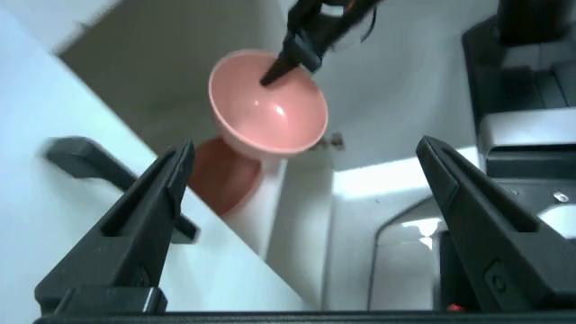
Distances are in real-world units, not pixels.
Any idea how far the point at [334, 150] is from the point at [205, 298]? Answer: about 56.7 centimetres
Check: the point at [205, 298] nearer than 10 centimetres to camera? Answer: nope
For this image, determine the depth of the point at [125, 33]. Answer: about 55.8 centimetres
